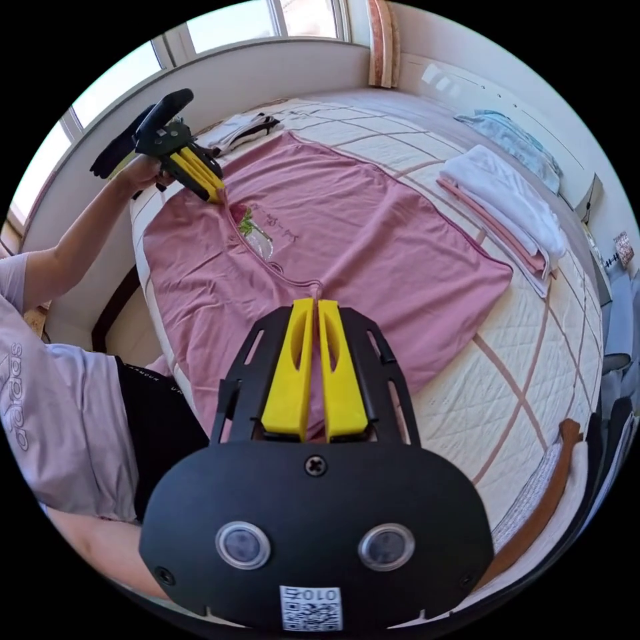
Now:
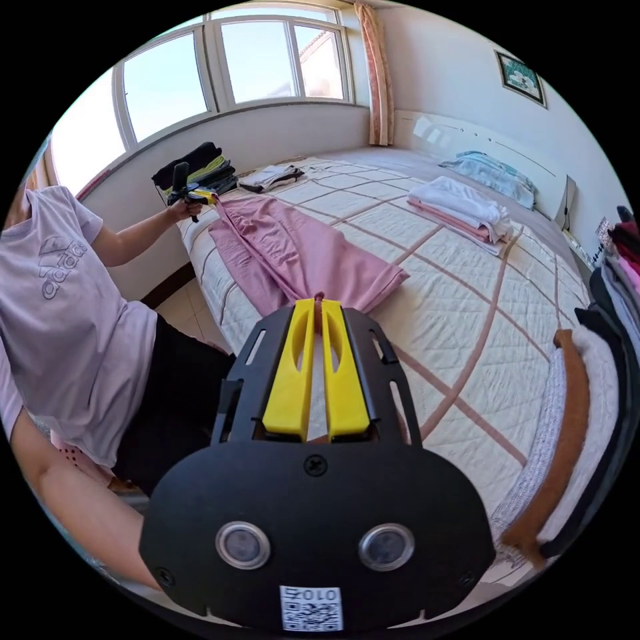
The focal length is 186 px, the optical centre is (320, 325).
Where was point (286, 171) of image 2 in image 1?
[253, 121]
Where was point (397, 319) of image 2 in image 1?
hidden
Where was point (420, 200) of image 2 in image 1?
[458, 184]
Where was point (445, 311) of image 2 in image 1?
[467, 429]
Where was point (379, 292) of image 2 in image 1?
hidden
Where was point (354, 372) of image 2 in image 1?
moved
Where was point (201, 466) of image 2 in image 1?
on the gripper
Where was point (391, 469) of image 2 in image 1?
on the gripper
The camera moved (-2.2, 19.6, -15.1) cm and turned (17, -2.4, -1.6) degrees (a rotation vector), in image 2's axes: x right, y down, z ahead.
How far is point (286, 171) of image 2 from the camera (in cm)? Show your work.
Match in image 1: (253, 121)
Lens distortion: too large to triangulate
Depth ≈ 69.2 cm
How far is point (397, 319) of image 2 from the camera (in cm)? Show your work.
Match in image 1: hidden, so can't triangulate
Depth ≈ 26.5 cm
